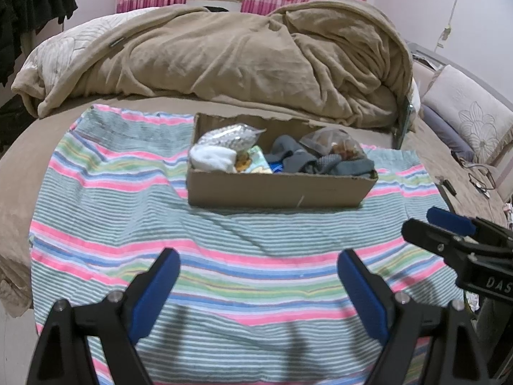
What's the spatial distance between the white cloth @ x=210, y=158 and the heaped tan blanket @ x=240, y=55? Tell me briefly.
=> Just about 0.389 m.
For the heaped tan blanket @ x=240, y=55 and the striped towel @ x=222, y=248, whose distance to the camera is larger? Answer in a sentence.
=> The heaped tan blanket is more distant.
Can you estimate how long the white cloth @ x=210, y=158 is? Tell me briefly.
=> Roughly 0.052 m.
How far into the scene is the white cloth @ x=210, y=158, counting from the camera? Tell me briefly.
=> Maybe 0.222 m.
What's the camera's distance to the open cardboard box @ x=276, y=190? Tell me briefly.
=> Close to 0.257 m.
